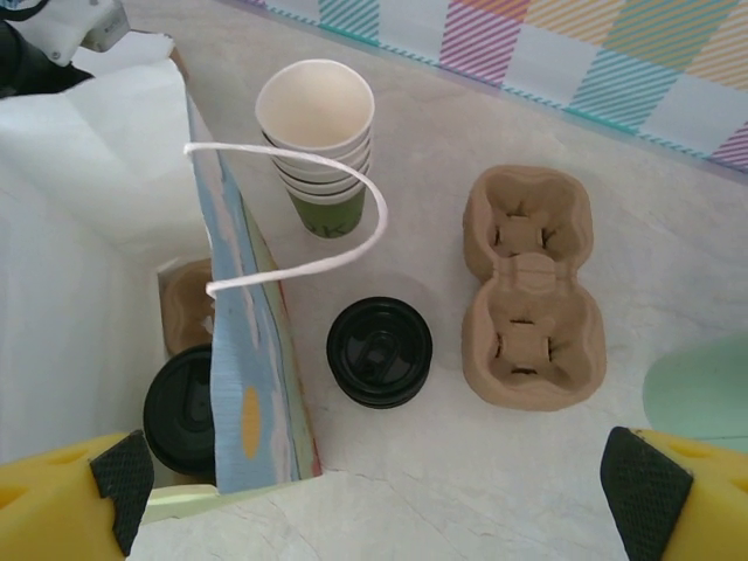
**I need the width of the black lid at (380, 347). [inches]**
3.5

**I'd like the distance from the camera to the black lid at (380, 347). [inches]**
16.0

